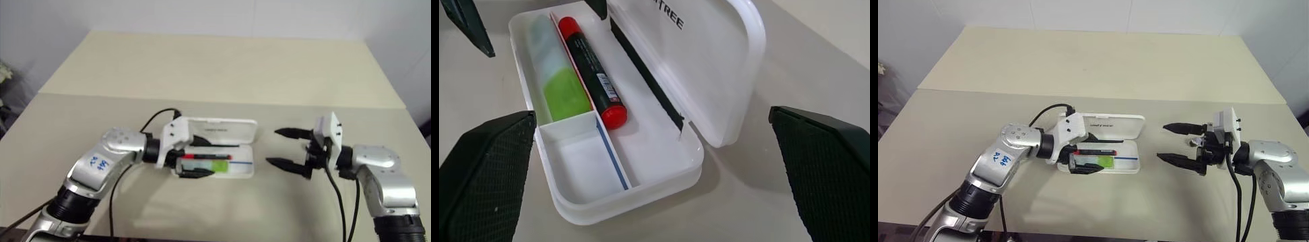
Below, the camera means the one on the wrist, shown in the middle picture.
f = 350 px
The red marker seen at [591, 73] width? 16 mm.
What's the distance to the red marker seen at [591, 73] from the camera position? 234 mm.
